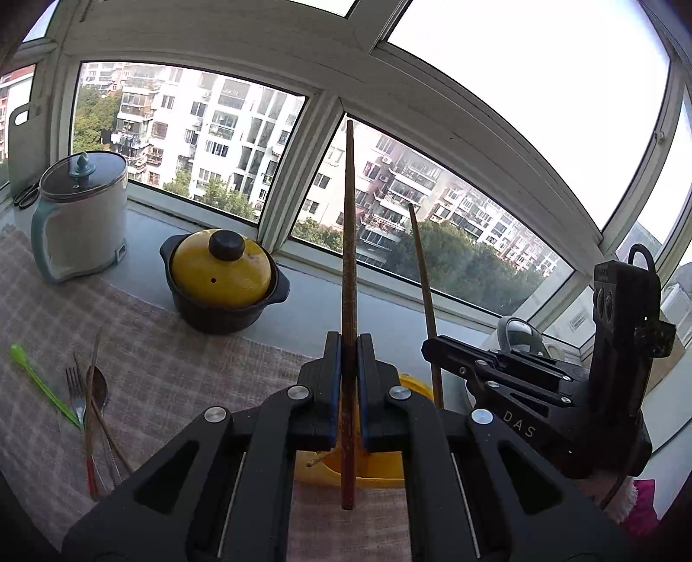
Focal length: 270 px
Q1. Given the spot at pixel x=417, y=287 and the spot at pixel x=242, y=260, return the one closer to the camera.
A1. The spot at pixel x=242, y=260 is nearer.

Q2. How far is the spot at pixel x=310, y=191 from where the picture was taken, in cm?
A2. Somewhere near 50 cm.

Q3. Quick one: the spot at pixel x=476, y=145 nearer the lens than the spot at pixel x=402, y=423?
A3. No

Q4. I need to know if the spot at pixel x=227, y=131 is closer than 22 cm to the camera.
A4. No

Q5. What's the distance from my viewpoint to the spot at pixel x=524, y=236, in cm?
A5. Approximately 57 cm.

